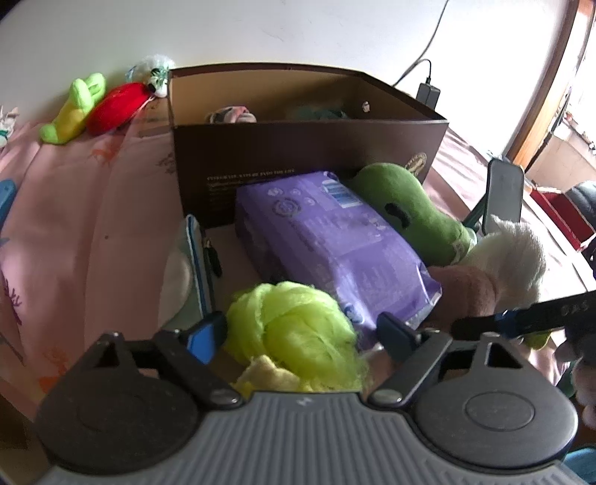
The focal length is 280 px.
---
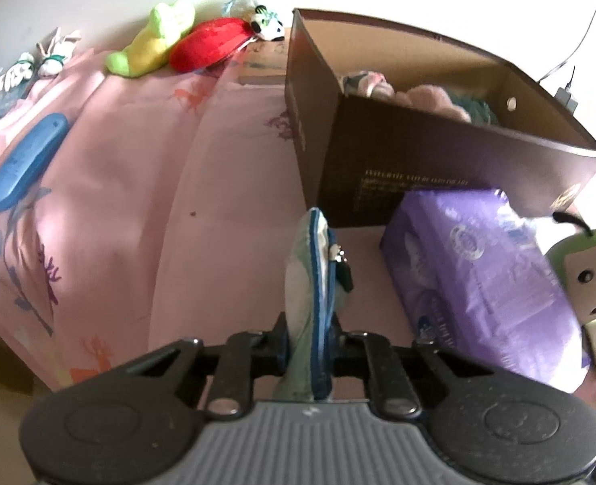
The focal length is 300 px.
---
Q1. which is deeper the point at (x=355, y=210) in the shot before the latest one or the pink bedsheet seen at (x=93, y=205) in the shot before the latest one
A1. the pink bedsheet seen at (x=93, y=205) in the shot before the latest one

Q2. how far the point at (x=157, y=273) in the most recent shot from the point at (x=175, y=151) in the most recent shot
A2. 5.3 inches

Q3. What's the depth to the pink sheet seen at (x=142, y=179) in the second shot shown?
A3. 9.5 inches

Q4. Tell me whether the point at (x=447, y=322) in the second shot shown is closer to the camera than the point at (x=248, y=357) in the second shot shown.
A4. no

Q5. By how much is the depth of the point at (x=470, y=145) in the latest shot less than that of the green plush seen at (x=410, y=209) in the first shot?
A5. 3.6 inches

